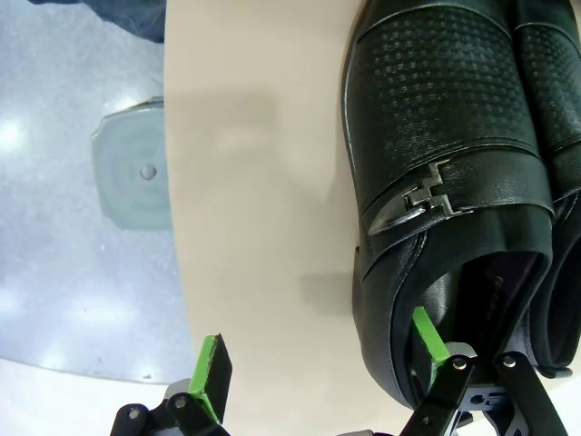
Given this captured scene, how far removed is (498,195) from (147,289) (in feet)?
4.138

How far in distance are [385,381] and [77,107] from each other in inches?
47.58

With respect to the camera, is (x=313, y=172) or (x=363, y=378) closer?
(x=313, y=172)

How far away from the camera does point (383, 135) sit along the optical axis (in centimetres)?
13.6

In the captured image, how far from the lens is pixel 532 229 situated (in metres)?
0.100

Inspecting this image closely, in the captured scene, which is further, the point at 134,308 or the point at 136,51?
the point at 134,308

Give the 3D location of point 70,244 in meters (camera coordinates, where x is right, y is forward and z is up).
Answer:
(-0.880, 1.066, -0.033)

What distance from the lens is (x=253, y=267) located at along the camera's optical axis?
0.199m

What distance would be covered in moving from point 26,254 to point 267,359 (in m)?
1.394

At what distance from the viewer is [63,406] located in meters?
1.218

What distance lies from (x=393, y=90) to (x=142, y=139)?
644mm

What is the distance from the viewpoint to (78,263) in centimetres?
109.7

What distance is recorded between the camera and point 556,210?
124mm

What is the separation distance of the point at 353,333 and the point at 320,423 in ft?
0.364

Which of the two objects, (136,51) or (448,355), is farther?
(136,51)

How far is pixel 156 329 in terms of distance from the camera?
123.3 cm

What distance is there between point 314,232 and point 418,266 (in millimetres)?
85

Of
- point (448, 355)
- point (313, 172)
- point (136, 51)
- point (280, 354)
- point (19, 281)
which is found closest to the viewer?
point (448, 355)

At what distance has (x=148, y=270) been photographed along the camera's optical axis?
1.134 metres

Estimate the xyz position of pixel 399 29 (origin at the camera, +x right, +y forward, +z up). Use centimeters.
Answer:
(4.7, 12.5, 9.5)

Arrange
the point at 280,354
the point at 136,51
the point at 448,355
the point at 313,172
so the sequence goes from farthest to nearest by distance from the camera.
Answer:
the point at 136,51
the point at 280,354
the point at 313,172
the point at 448,355

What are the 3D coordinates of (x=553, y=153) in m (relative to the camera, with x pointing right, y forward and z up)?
(0.128, 0.125, 0.041)

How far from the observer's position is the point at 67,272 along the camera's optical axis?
1.104m
